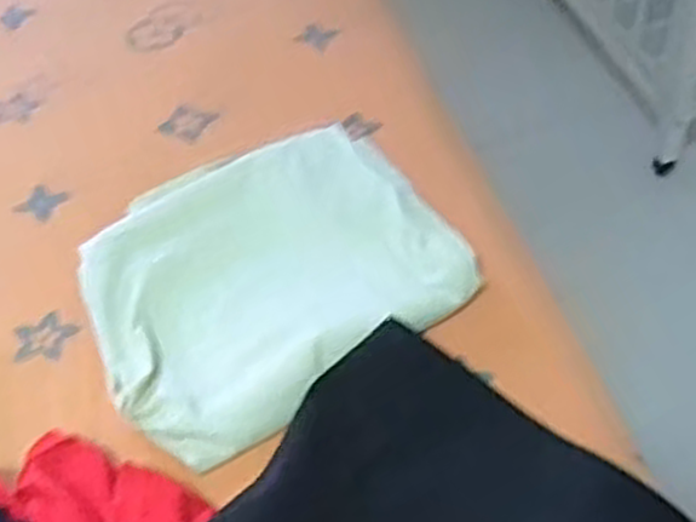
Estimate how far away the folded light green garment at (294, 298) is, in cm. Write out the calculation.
Edge pixels: (110, 391), (412, 186)
Physical span ≈ 28.7 cm
Span in pixels = √((412 − 110)² + (391 − 186)²) = 365 px
Focal length ≈ 940 px
Depth = focal length × physical span / span in pixels = 940 × 28.7 / 365 = 73.9 cm
